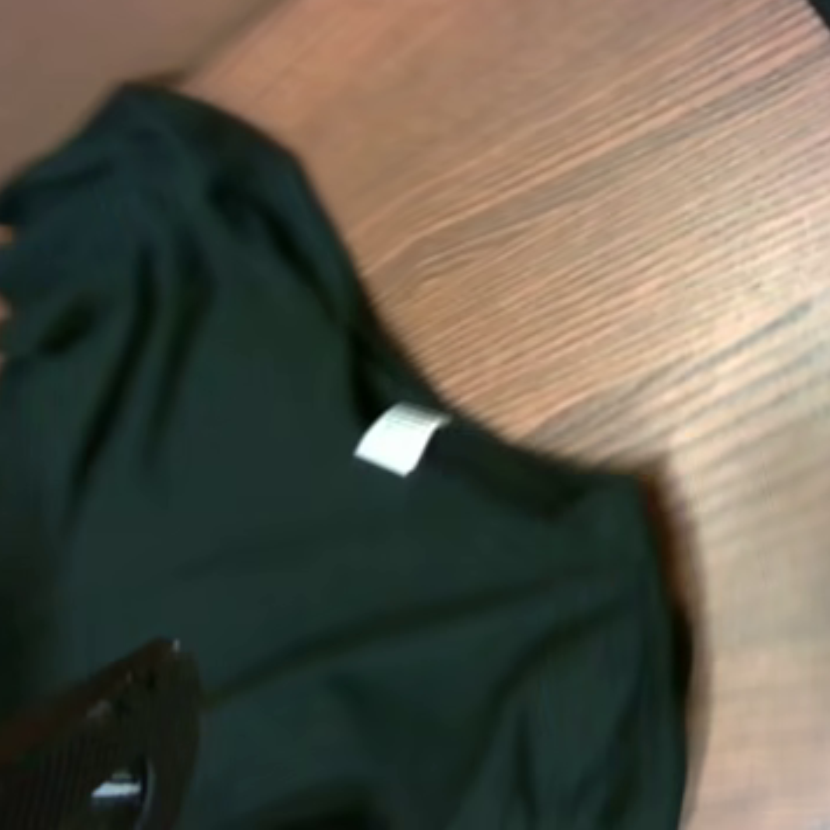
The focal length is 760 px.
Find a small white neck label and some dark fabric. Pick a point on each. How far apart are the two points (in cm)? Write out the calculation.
Small white neck label: pixel (391, 445), depth ~ 33.5 cm
Dark fabric: pixel (419, 618), depth ~ 36.3 cm
Difference across the image ~ 8.5 cm
Depth difference = 36.3 - 33.5 = 2.8 cm
Distance = sqrt(difference across the image**2 + depth difference**2) = sqrt(8.5**2 + 2.8**2) = 8.9 cm
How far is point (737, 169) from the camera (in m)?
0.299
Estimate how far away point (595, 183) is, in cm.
32.4
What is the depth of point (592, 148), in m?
0.324
